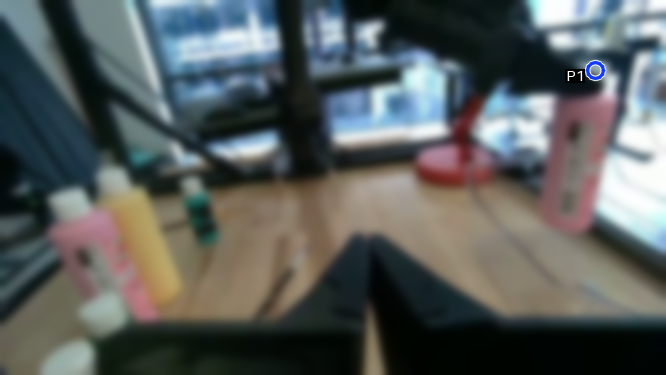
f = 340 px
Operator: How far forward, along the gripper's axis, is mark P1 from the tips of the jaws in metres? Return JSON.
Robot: {"value_m": 0.215}
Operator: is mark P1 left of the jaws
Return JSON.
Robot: {"value": false}
